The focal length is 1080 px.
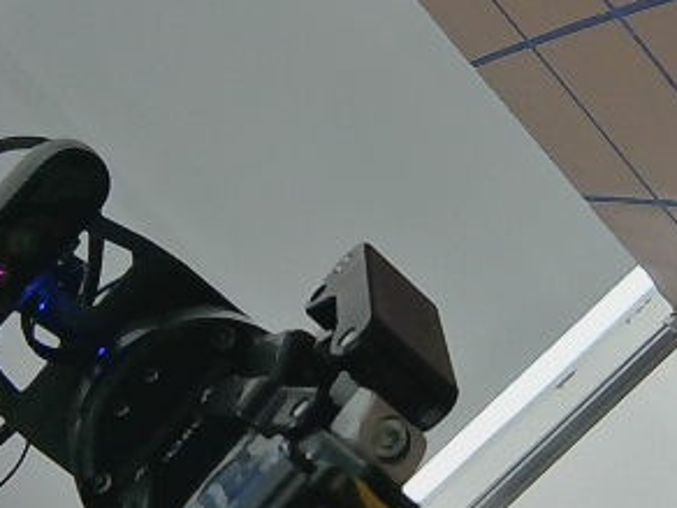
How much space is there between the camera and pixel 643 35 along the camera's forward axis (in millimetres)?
958

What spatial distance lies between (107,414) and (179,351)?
30 millimetres

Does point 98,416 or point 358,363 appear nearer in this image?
point 358,363

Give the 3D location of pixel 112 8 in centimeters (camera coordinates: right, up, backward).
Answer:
(-46.6, 50.7, -222.6)

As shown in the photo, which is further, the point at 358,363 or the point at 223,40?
the point at 223,40

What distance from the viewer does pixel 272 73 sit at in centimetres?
229.0

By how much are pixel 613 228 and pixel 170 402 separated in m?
1.187

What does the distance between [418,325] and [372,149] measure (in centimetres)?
202.9

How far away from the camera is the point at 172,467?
12.49 inches

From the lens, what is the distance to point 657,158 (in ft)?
3.747

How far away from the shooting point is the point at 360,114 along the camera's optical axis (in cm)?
232.7

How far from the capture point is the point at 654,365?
1566 mm

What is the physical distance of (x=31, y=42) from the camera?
2.208 meters

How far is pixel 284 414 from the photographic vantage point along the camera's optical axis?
0.948 feet

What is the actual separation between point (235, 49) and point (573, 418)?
112.9 centimetres

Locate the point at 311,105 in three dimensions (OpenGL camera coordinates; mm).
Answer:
(-57, 317, -2310)

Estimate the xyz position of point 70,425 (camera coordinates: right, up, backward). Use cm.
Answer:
(-8.6, -5.5, -34.2)

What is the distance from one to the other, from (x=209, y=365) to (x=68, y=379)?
4.5cm

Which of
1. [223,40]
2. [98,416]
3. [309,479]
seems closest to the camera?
[309,479]

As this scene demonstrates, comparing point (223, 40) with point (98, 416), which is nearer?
point (98, 416)

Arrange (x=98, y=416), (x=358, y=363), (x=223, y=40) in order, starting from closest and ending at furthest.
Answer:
(x=358, y=363) → (x=98, y=416) → (x=223, y=40)

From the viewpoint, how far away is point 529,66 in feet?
4.056

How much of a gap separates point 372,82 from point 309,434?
2.093 m
